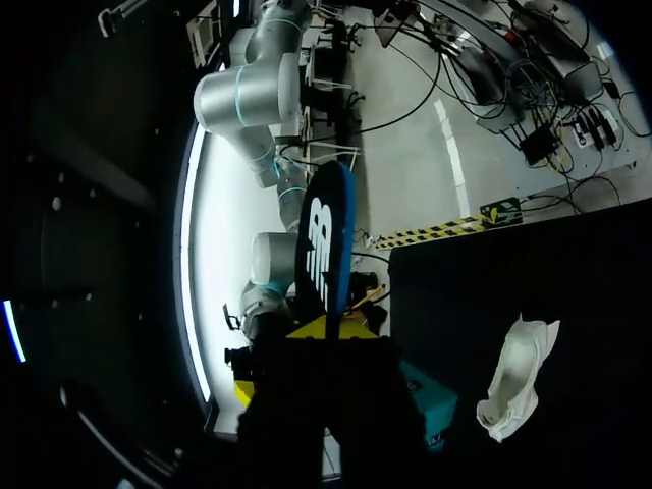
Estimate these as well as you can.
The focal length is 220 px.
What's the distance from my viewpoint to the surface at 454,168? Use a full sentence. The range from the camera to the surface at 454,168 is 1.29 metres.
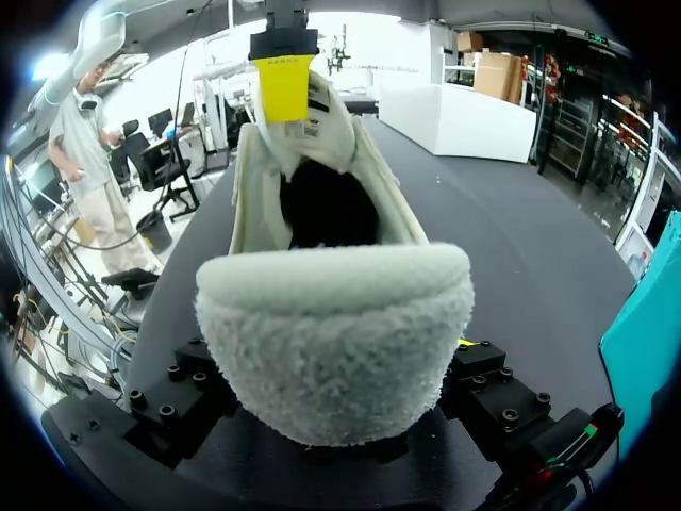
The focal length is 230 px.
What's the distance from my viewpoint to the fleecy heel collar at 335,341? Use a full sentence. The range from the camera to the fleecy heel collar at 335,341 is 0.04 metres.
